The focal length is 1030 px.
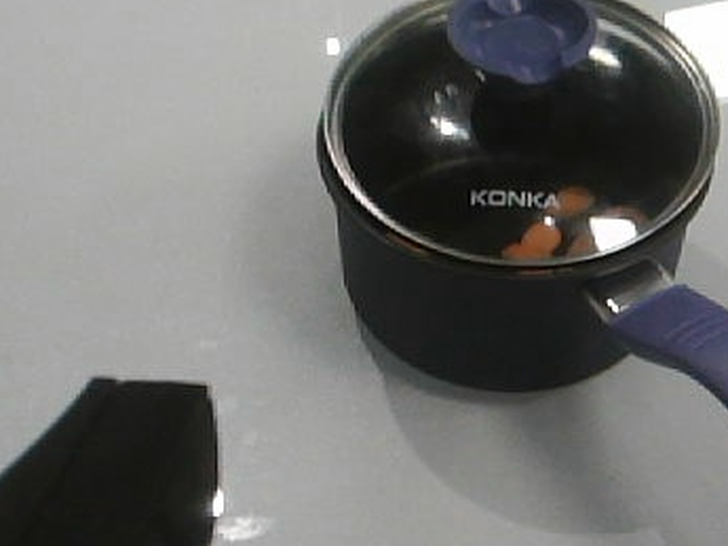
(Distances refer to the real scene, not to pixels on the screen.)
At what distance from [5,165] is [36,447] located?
1.669ft

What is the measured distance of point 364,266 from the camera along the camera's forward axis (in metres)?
0.438

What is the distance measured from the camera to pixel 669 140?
41.6cm

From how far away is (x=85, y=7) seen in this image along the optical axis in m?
0.670

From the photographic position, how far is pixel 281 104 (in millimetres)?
601

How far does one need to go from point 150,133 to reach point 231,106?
4.7cm

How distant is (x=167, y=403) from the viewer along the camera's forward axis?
0.359 ft

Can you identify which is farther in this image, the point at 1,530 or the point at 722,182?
the point at 722,182

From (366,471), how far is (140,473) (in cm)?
34.8

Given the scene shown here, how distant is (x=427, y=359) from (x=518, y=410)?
0.149ft

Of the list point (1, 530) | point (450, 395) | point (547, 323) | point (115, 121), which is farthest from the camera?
point (115, 121)

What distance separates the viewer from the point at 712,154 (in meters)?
0.415

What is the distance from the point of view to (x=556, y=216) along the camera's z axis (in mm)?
394

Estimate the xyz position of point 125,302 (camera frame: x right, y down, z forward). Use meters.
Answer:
(-0.112, 0.013, 0.511)

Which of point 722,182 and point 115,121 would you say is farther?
point 115,121

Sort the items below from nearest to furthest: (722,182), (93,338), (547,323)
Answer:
(547,323), (93,338), (722,182)

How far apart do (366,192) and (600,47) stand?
13.0 centimetres

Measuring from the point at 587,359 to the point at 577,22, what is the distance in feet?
0.471

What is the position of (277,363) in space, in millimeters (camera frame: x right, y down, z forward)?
(-39, 41, 480)

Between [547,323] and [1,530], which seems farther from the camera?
[547,323]

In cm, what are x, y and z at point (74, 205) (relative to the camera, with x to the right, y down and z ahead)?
(-14.7, -3.5, 55.6)

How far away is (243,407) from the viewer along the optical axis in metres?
0.465

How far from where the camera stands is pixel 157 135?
1.930 feet
